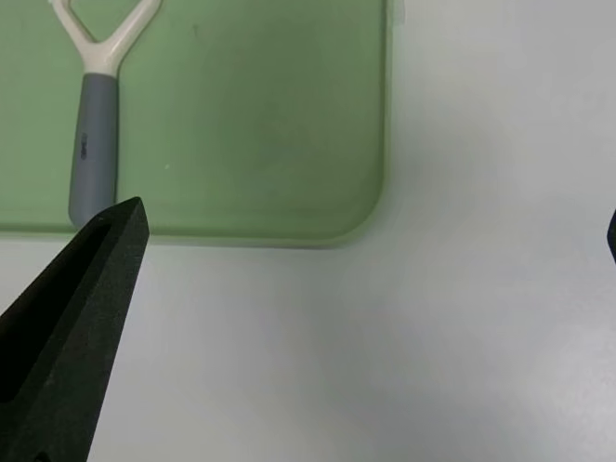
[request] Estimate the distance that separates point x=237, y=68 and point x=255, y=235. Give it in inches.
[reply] 3.5
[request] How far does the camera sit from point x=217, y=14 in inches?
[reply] 12.8
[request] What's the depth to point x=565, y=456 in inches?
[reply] 11.0
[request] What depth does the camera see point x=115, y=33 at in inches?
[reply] 13.0
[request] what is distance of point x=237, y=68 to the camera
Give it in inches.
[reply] 12.7
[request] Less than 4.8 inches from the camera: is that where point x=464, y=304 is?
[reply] no
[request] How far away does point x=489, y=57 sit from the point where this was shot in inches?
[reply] 11.4
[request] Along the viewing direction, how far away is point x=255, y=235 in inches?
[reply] 12.6
